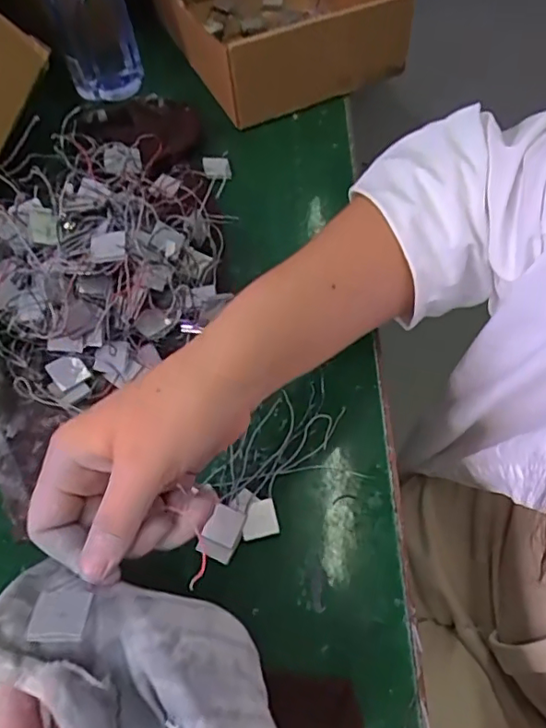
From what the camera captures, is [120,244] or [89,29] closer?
[120,244]

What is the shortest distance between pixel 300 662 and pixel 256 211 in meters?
0.317

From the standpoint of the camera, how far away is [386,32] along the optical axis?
0.477 metres

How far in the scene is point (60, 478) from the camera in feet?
0.813

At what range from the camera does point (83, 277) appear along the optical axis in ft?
1.226

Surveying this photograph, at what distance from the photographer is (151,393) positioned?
24.4 centimetres

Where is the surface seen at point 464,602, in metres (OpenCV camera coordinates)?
(0.151, 0.188, 0.439)

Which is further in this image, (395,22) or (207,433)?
(395,22)

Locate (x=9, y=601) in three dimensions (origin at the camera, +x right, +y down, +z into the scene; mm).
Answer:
(-112, 102, 255)

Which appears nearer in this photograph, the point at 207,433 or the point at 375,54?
the point at 207,433

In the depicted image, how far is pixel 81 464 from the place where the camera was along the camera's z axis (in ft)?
0.812

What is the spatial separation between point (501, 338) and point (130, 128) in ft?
1.081

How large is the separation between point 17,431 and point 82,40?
1.049 ft

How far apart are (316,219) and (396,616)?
0.285m

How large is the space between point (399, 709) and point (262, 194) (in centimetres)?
36.0

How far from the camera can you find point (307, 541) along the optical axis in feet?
1.049

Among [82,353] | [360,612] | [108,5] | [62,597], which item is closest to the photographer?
[62,597]

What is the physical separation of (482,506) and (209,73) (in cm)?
42.0

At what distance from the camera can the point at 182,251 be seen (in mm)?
392

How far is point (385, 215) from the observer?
316mm

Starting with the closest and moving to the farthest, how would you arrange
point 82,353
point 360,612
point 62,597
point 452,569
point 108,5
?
1. point 62,597
2. point 360,612
3. point 82,353
4. point 452,569
5. point 108,5

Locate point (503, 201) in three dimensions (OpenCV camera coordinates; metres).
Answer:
(0.124, -0.087, 0.310)

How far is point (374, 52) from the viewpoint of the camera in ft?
1.639
